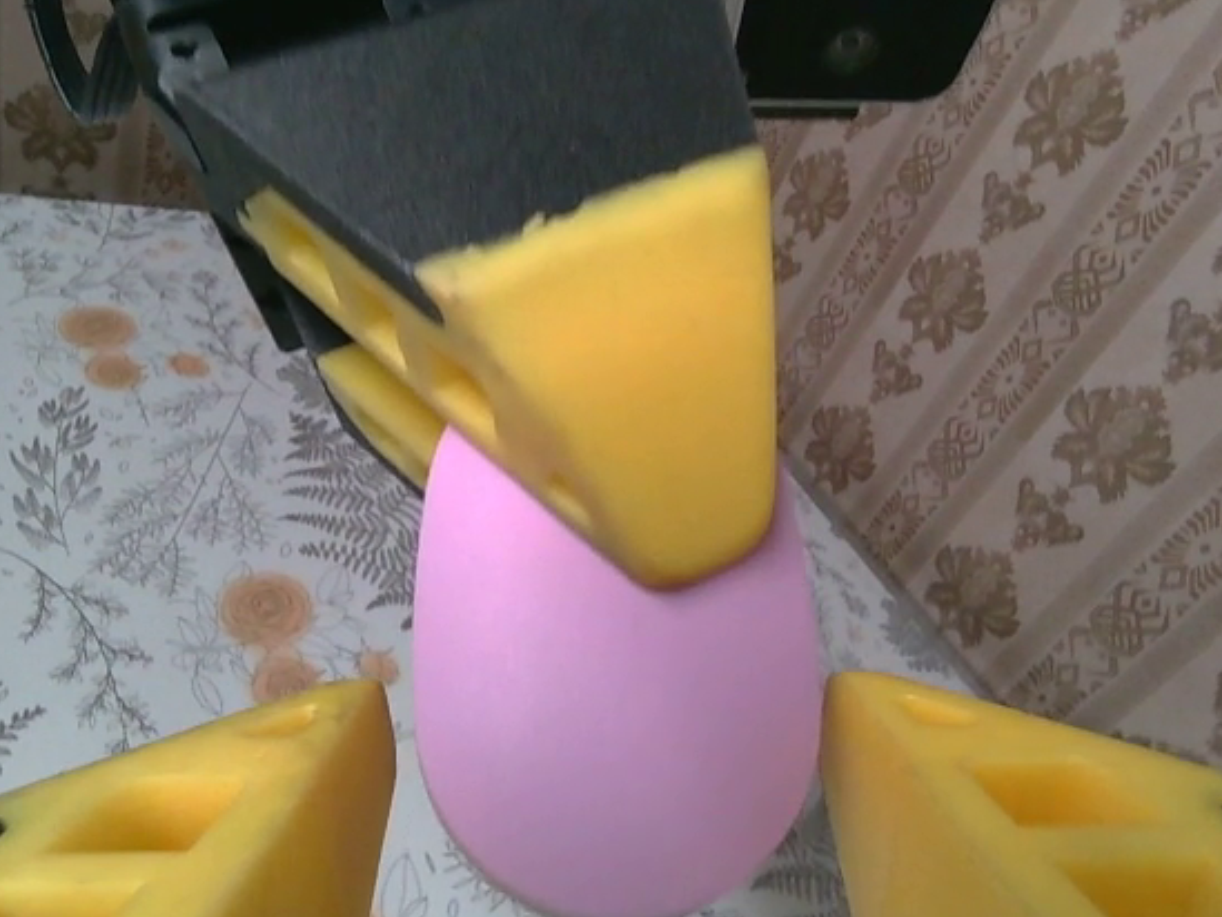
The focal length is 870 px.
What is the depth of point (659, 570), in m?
0.084
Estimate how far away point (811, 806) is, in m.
0.414
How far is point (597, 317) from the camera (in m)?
0.074
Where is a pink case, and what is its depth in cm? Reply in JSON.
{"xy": [619, 733], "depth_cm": 8.6}
